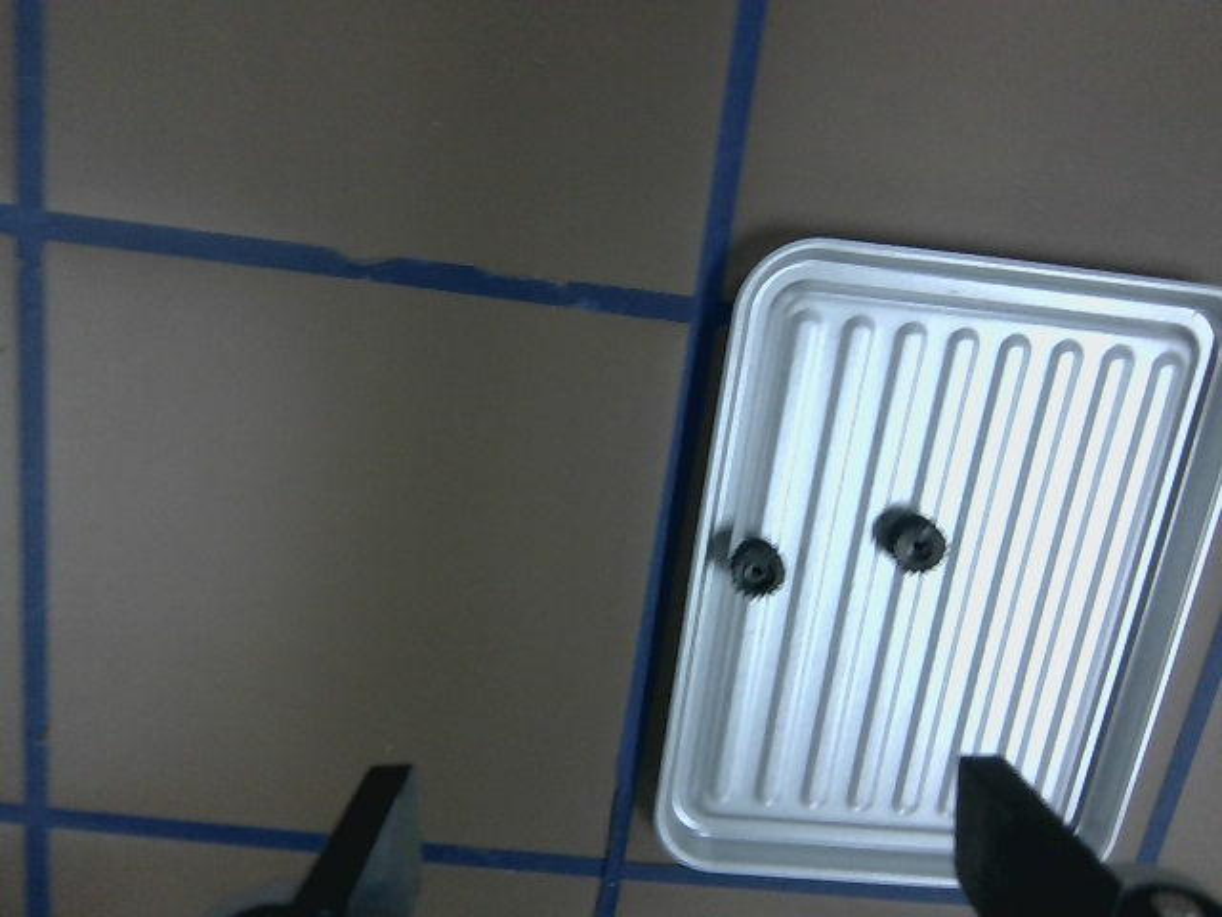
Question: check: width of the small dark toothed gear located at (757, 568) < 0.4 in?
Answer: no

